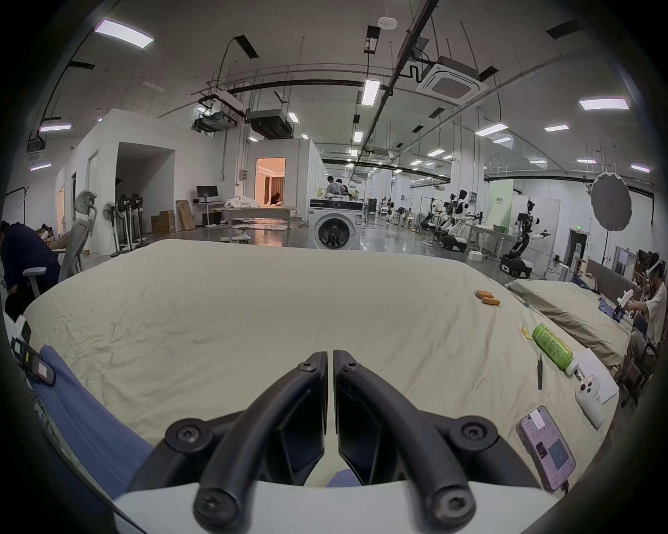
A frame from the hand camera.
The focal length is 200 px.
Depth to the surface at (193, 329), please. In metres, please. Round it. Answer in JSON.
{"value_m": 0.34}

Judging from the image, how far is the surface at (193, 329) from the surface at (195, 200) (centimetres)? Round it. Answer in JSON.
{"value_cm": 641}

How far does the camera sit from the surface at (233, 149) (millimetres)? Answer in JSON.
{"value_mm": 5414}

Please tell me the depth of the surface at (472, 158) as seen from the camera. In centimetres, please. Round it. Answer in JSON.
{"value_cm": 519}

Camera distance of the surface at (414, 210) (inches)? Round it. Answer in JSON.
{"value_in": 291}

